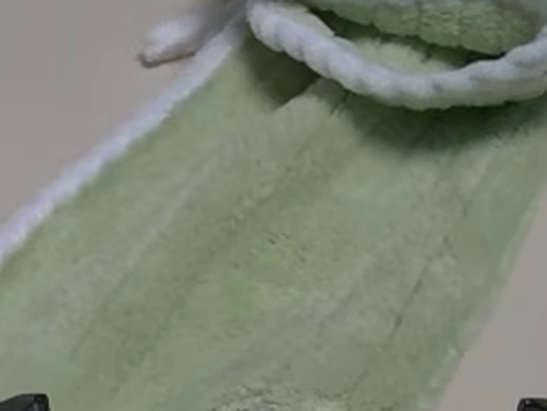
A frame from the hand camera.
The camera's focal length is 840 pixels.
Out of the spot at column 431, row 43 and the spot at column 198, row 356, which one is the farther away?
spot at column 431, row 43
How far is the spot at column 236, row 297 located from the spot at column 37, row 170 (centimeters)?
8.9
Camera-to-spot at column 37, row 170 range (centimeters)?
24.8
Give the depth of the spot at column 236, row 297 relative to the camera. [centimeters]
19.2
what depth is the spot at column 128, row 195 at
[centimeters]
22.2
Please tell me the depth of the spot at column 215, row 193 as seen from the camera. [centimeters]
22.1
